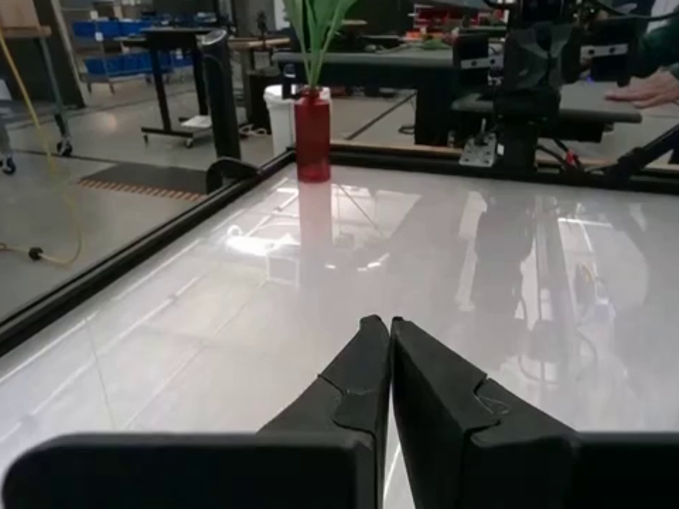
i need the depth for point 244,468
0.035 m

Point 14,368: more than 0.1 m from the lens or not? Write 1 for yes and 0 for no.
1

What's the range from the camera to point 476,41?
0.563 m

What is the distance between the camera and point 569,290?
0.412 m

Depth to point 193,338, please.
0.362 m

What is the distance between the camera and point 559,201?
0.611 m

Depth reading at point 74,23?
4.617 m

